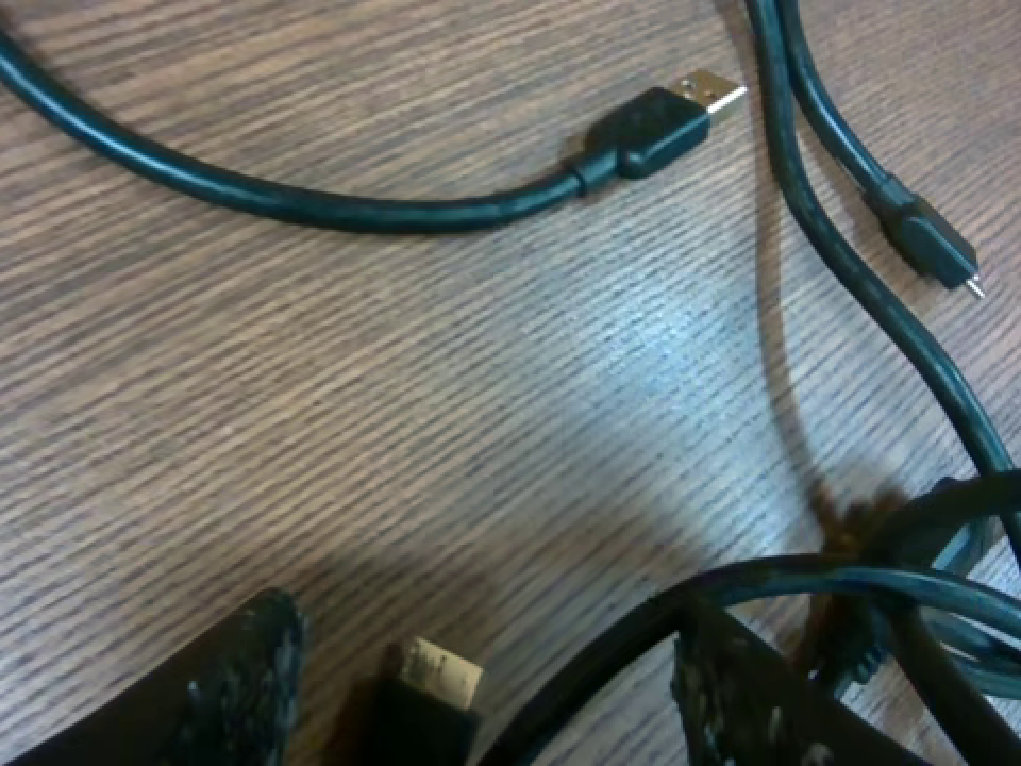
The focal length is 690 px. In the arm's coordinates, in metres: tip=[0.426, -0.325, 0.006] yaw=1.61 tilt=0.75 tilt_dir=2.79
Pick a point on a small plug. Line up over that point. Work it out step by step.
Small plug: pixel (930, 243)
Where the gripper would land: (452, 616)
Gap right in the picture: about 0.111 m
Gap up in the picture: about 0.081 m
Picture right, in the arm's axes = (cos(yaw), sin(yaw)) = (cos(1.61), sin(1.61)) = (-0.039, 0.999)
Picture up, in the arm's axes = (-sin(yaw), cos(yaw)) = (-0.999, -0.039)
Move = gap right * picture right + gap up * picture up = 0.111 * (-0.039, 0.999) + 0.081 * (-0.999, -0.039) = (-0.085, 0.108) m
Target = tip + move = (0.426, -0.325) + (-0.085, 0.108) = (0.341, -0.217) m
Distance to move = sqrt((-0.085)^2 + 0.108^2) = 0.137 m
Lined up to begin with (within 0.02 m)? 0.137 >= 0.02, so no
